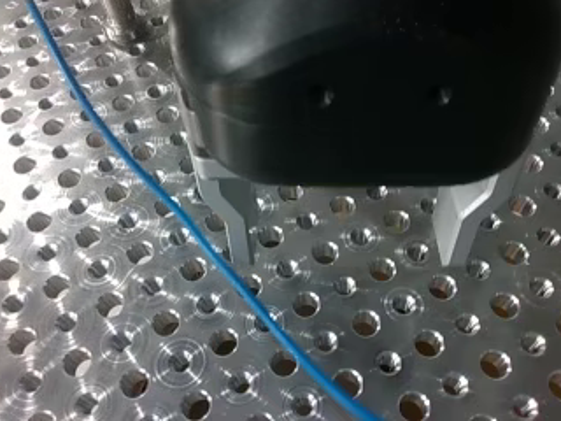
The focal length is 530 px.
Of the spot at pixel x=176, y=142 and the spot at pixel x=332, y=309, the one farther from the camera is the spot at pixel x=176, y=142.
Of the spot at pixel x=48, y=123 and the spot at pixel x=197, y=314, the one farther from the camera is the spot at pixel x=48, y=123.
Of the spot at pixel x=488, y=390 and the spot at pixel x=255, y=278, the one farther from the camera is the spot at pixel x=255, y=278.
From the look of it, the spot at pixel x=554, y=388 is 153 millimetres from the camera.
